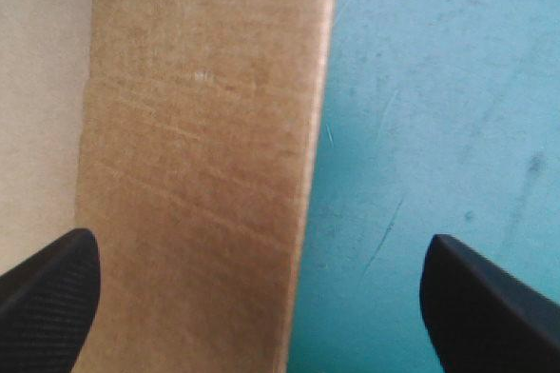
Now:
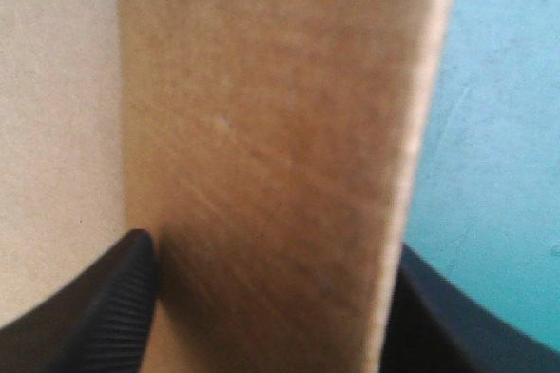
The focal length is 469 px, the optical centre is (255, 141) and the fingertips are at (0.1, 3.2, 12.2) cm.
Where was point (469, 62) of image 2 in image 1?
[397, 73]
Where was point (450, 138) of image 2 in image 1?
[386, 128]
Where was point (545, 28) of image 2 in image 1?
[448, 49]
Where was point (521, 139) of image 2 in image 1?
[437, 129]
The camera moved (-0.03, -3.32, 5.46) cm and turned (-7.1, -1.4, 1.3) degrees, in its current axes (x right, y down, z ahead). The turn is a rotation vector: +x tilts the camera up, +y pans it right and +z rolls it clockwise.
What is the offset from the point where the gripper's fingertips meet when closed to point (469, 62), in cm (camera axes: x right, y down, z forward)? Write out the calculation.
Match in image 1: (397, 73)
Lens distortion: small
With the camera's turn undone = (397, 73) rotated by (7.1, 1.4, -1.3) degrees = (411, 8)
Parallax in x = 411 - 469 = -58 px
Pixels from centre = 411 - 255 = 156 px
Depth = (focal length * move right - pixels from centre * move ahead) / parallax = (469 * (-0.03) - 156 * 5.46) / (-58) = (-14.07 - 851.76) / (-58) = -865.83 / (-58) = 14.9 cm
Right of the camera = (x - centre x) * depth / focal length = (469 - 255) * 14.9 / 469 = 6.8 cm
Down from the camera = (y - centre y) * depth / focal length = (62 - 141) * 14.9 / 469 = -2.5 cm
Offset = (right, down, depth) - fingertips = (6.8, -2.5, 14.9) - (0.1, 3.2, 12.2) = (6.7, -5.7, 2.7) cm
Would the fingertips close on that exact spot? no
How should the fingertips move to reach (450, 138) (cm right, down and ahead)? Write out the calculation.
Match in image 1: (386, 128)
Lens distortion: small
With the camera's turn undone = (386, 128) rotated by (7.1, 1.4, -1.3) degrees = (399, 66)
Parallax in y = 66 - 138 = -72 px
Pixels from centre = 66 - 141 = -75 px
Depth = (focal length * move down - pixels from centre * move ahead) / parallax = (469 * (-3.32) - (-75) * 5.46) / (-72) = (-1557.08 - (-409.5)) / (-72) = -1147.58 / (-72) = 15.9 cm
Right of the camera = (x - centre x) * depth / focal length = (450 - 255) * 15.9 / 469 = 6.6 cm
Down from the camera = (y - centre y) * depth / focal length = (138 - 141) * 15.9 / 469 = -0.1 cm
Offset = (right, down, depth) - fingertips = (6.6, -0.1, 15.9) - (0.1, 3.2, 12.2) = (6.5, -3.3, 3.7) cm
Would the fingertips close on that exact spot? no
